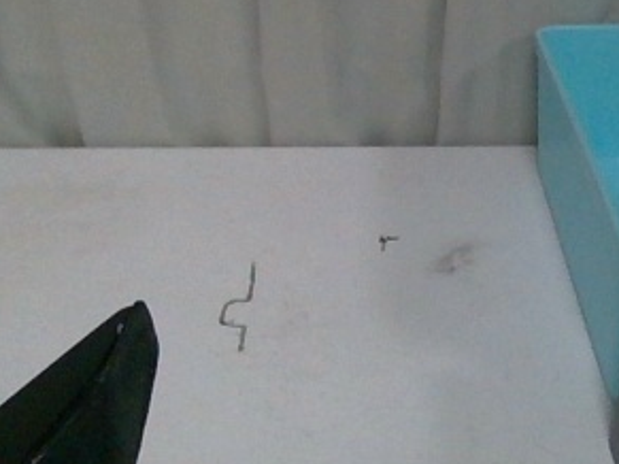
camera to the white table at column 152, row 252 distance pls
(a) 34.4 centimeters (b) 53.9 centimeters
(b) 53.9 centimeters
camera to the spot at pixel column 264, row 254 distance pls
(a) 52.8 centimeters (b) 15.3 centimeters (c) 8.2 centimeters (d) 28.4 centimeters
(a) 52.8 centimeters
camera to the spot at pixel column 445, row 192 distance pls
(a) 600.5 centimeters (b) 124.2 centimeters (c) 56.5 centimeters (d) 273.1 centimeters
(c) 56.5 centimeters
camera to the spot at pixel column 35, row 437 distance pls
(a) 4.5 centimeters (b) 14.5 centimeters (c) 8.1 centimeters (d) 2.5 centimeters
(c) 8.1 centimeters
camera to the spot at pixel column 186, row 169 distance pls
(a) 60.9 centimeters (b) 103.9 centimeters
(a) 60.9 centimeters
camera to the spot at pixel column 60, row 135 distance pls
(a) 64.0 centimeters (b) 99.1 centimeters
(a) 64.0 centimeters
